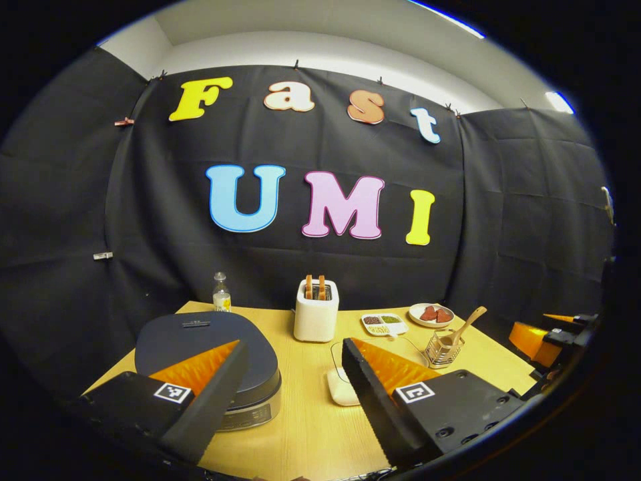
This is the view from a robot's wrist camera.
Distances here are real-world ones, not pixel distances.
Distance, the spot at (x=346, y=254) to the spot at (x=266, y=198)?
approx. 16.9 in
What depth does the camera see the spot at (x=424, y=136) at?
approx. 34.2 in
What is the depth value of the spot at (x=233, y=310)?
approx. 29.4 in
